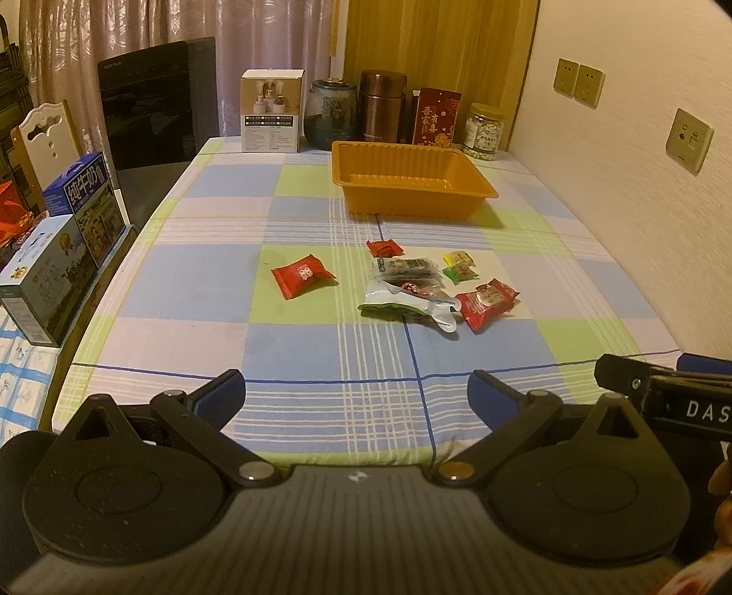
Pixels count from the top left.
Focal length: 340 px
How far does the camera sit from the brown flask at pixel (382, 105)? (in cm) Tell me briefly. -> I'd say 70.1 cm.
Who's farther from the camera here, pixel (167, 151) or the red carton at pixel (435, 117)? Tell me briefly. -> Looks like pixel (167, 151).
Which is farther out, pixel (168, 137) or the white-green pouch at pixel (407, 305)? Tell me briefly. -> Pixel (168, 137) is the more distant one.
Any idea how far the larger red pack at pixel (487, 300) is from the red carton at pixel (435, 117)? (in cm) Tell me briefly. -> It's about 55.7 cm.
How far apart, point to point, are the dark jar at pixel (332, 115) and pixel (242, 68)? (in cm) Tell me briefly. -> About 105.5 cm apart.
